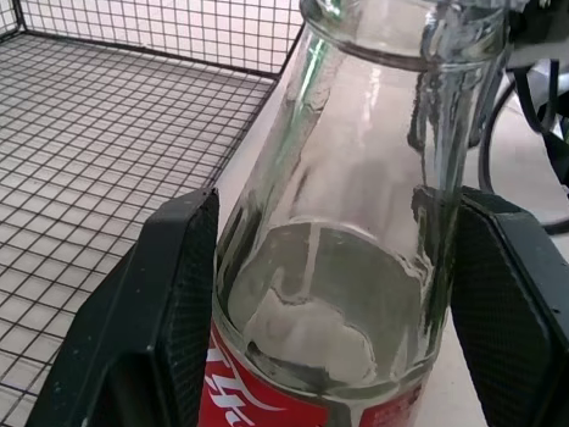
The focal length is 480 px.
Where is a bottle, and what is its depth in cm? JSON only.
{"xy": [418, 46], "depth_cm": 7.5}
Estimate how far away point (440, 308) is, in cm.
9.0
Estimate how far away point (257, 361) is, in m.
0.095
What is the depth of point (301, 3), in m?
0.085
